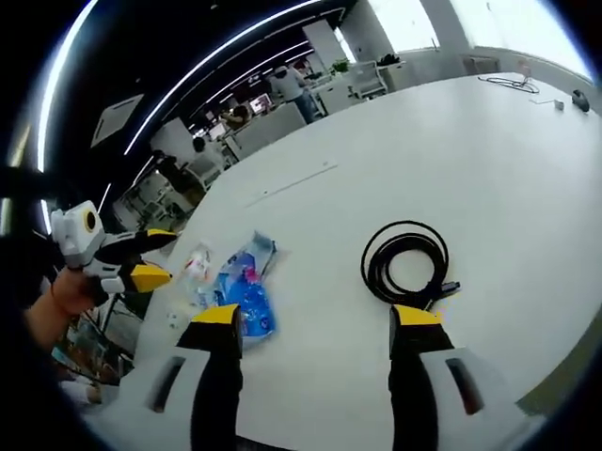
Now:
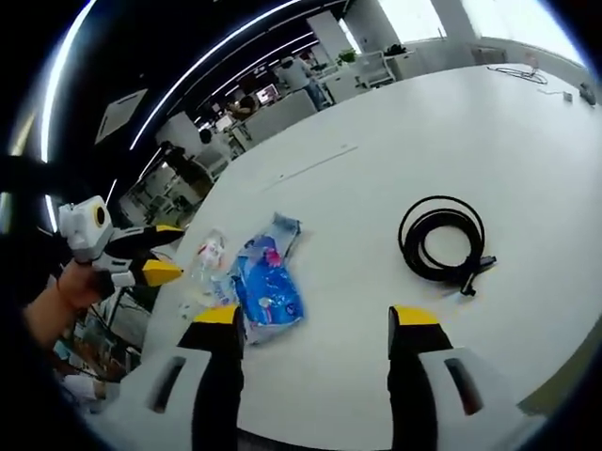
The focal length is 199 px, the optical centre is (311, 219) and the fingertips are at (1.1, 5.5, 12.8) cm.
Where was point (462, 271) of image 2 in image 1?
[421, 297]
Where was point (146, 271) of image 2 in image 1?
[134, 276]
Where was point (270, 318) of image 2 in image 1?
[246, 330]
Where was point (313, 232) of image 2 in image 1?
[290, 251]
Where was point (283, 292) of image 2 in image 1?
[258, 307]
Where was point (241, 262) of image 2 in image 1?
[222, 279]
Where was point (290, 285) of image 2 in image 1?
[264, 301]
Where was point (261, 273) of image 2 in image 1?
[241, 289]
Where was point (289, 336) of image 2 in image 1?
[262, 348]
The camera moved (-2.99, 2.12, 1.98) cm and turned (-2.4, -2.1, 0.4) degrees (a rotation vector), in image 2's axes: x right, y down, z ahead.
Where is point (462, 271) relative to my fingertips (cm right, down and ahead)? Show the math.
Match in image 1: (421, 297)
Lens distortion: too large to triangulate
Depth ≈ 15.5 cm
Right of the camera ≈ 15.5 cm
Down from the camera ≈ 5.3 cm
Offset = (right, down, depth) - fingertips = (15.5, 5.3, 15.5) - (1.1, 5.5, 12.8) = (14.4, -0.2, 2.7) cm
Would the fingertips close on that exact spot? no
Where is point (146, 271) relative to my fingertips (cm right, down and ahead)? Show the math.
Match in image 1: (134, 276)
Lens distortion: too large to triangulate
Depth ≈ 15.9 cm
Right of the camera ≈ -18.4 cm
Down from the camera ≈ 5.7 cm
Offset = (right, down, depth) - fingertips = (-18.4, 5.7, 15.9) - (1.1, 5.5, 12.8) = (-19.5, 0.2, 3.1) cm
Would the fingertips close on that exact spot? no
